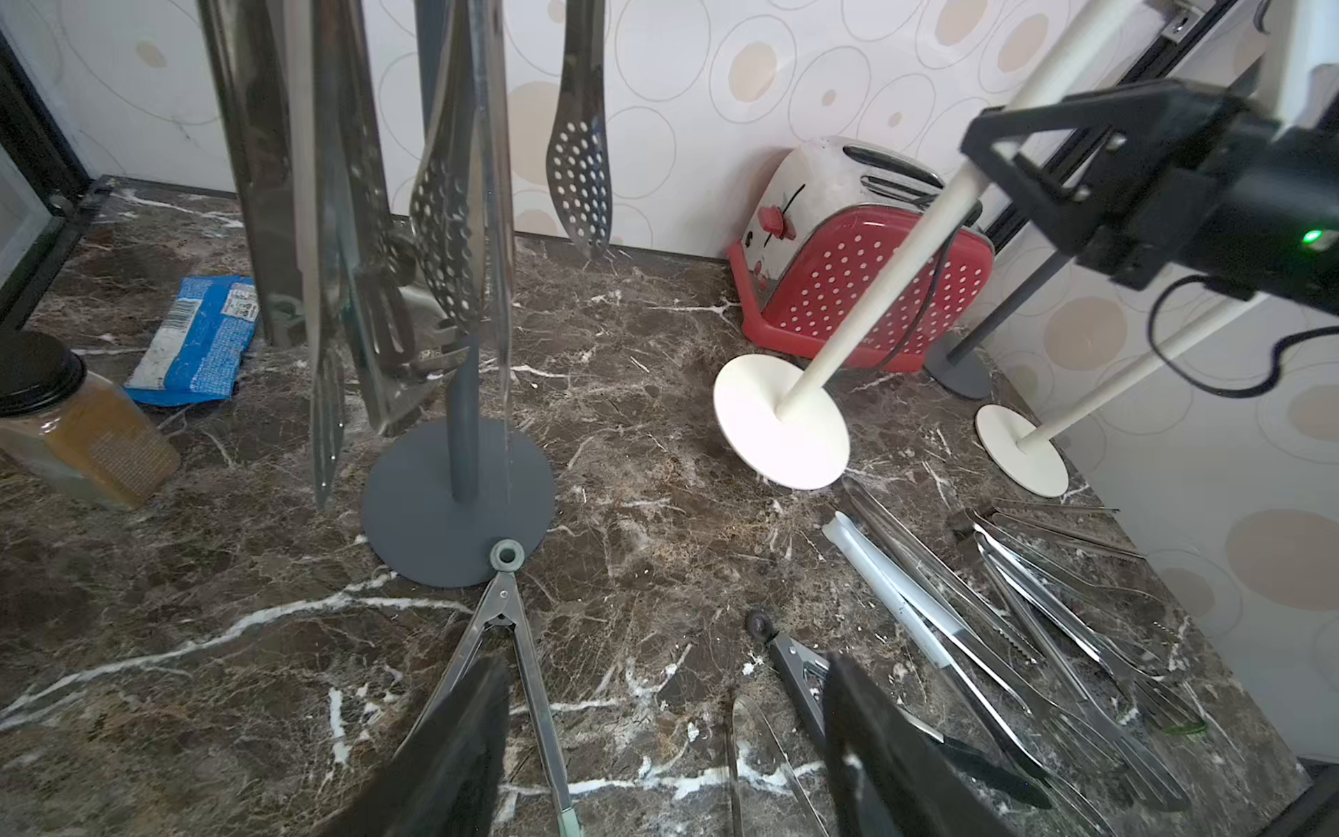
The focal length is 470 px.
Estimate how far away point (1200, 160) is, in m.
0.187
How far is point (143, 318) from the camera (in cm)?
37.0
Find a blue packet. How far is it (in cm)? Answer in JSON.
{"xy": [200, 342], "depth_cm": 35.9}
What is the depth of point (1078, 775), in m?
0.400
